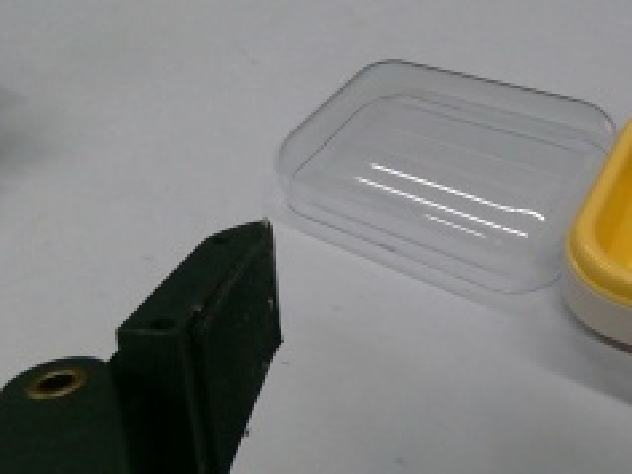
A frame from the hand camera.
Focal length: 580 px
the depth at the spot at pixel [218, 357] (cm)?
I'd say 7.6 cm.
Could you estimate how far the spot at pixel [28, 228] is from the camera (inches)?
It's 11.4 in away.
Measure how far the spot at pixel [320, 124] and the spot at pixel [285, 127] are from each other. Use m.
Just about 0.019 m.
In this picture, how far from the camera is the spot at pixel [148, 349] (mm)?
It's roughly 71 mm from the lens.
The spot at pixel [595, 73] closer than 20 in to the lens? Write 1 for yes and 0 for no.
1
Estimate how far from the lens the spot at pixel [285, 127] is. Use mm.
The depth is 303 mm.
